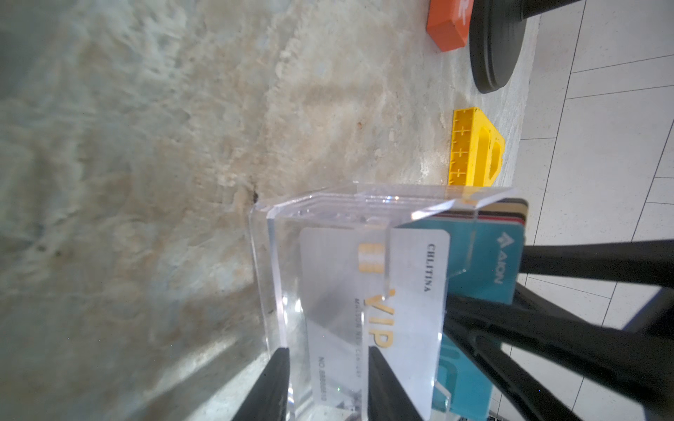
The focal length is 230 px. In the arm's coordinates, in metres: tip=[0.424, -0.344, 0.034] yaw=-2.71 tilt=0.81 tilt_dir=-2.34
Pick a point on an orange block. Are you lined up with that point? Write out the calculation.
Orange block: pixel (448, 24)
Where the gripper would land if it went straight down: (293, 334)
Gap right in the image ≈ 0.111 m
Gap up in the image ≈ 0.151 m
Image right, in the arm's axes = (cos(yaw), sin(yaw)) = (cos(-2.71), sin(-2.71)) = (-0.908, -0.418)
Image up, in the arm's axes = (-sin(yaw), cos(yaw)) = (0.418, -0.908)
Move = gap right × image right + gap up × image up = 0.111 × (-0.908, -0.418) + 0.151 × (0.418, -0.908) = (-0.038, -0.184) m
New position = tip + move = (0.424, -0.344) + (-0.038, -0.184) = (0.386, -0.528) m
Distance to move = √((-0.038)² + (-0.184)²) = 0.188 m
Lined up (within 0.02 m)? 0.188 ≥ 0.02, so no
